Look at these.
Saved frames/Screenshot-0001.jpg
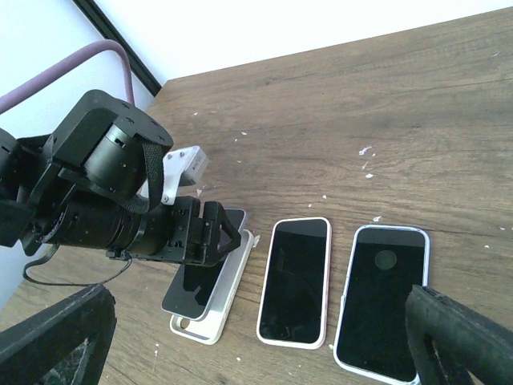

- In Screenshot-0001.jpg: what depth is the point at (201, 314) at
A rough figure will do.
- About 0.35 m.
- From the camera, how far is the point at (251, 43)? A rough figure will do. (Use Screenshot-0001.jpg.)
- About 0.70 m.
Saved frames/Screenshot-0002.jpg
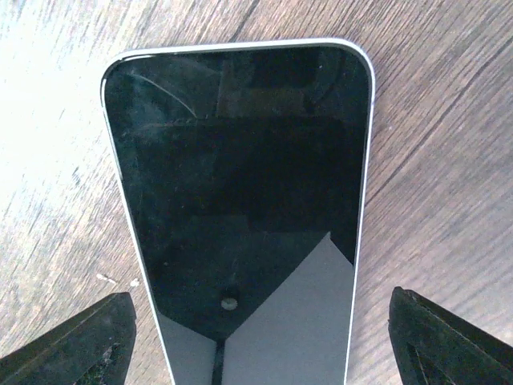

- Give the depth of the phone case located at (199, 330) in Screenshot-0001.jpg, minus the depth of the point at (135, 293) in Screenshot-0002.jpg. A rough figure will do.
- 0.26 m.
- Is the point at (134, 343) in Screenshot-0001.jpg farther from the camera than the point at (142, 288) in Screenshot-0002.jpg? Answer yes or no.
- Yes.
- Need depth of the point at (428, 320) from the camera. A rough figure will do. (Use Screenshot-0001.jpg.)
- About 0.08 m.
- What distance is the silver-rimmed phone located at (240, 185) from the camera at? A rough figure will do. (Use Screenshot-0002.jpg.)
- About 0.09 m.
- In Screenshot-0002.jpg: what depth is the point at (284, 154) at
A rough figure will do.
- About 0.09 m.
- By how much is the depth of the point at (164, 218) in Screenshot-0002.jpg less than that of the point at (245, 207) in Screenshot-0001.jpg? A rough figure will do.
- 0.38 m.
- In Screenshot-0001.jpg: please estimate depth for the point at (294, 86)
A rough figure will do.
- About 0.60 m.
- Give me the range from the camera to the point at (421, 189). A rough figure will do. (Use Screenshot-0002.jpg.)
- About 0.10 m.
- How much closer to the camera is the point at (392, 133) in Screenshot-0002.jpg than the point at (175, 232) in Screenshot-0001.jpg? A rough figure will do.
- 0.22 m.
